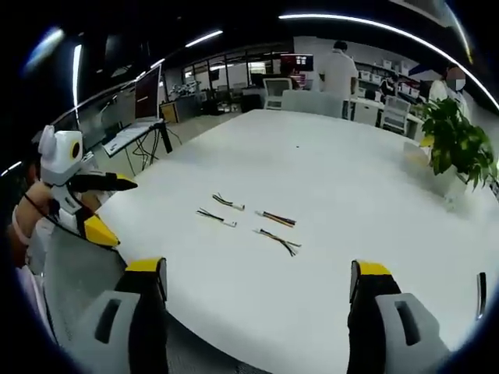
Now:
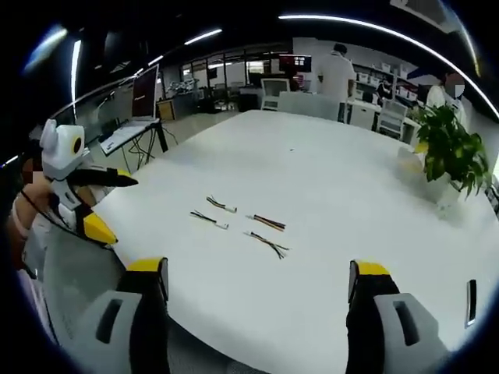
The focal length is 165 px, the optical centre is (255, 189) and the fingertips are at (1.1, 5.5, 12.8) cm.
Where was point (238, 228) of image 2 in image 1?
[246, 226]
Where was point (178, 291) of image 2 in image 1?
[181, 291]
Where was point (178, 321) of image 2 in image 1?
[181, 320]
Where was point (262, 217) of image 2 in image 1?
[272, 214]
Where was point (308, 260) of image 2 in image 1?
[318, 257]
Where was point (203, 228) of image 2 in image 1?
[209, 226]
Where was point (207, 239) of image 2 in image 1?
[213, 237]
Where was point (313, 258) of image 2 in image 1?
[324, 254]
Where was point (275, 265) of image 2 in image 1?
[283, 262]
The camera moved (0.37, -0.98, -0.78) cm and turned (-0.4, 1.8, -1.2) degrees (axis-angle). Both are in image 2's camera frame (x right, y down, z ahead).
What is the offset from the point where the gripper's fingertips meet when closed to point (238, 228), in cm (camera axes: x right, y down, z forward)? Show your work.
In image 1: (246, 226)
Lens distortion: small
Corrected for the turn = (246, 226) rotated by (0.4, -1.8, 1.2) degrees = (240, 225)
Disparity in y = 225 - 228 = -3 px, too small to triangulate
Depth: about 32.2 cm
Right of the camera: about -3.4 cm
Down from the camera: about 7.9 cm
Offset = (right, down, depth) - fingertips = (-3.4, 7.9, 32.2) - (1.1, 5.5, 12.8) = (-4.5, 2.4, 19.4) cm
Between the fingers? no
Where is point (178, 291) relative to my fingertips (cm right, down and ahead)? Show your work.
In image 1: (181, 291)
Lens distortion: too large to triangulate
Depth: about 21.3 cm
Right of the camera: about -12.6 cm
Down from the camera: about 17.0 cm
Offset = (right, down, depth) - fingertips = (-12.6, 17.0, 21.3) - (1.1, 5.5, 12.8) = (-13.7, 11.5, 8.5) cm
Between the fingers? no
